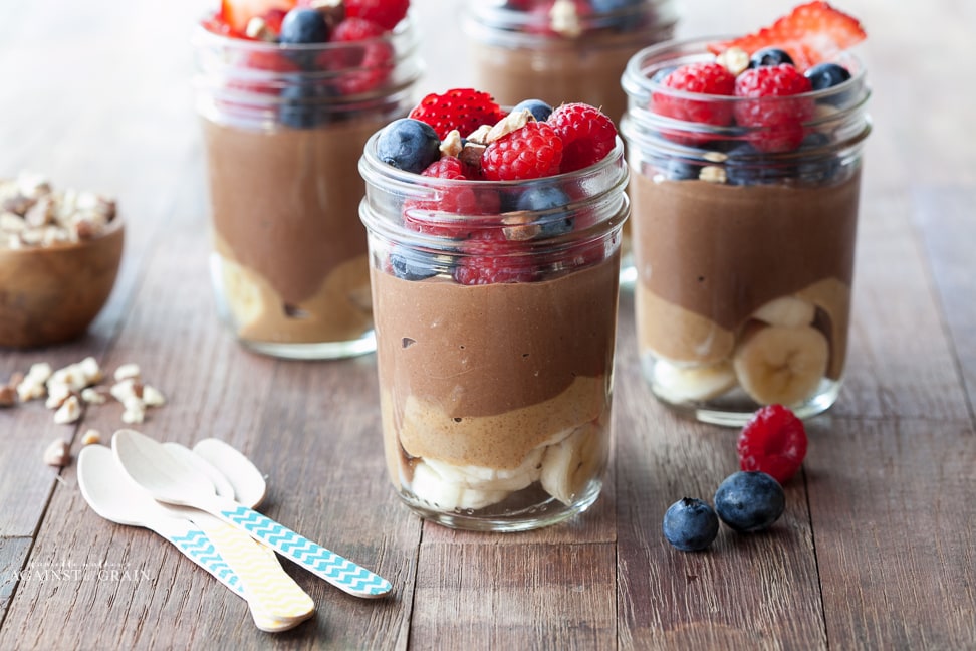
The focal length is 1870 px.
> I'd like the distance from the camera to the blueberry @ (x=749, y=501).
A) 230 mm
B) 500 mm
B
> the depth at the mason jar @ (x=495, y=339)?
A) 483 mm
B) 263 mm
A
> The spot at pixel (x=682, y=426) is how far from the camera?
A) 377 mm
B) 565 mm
B
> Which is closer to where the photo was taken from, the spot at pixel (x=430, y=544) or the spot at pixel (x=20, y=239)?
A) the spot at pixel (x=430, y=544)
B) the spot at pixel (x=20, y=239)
A
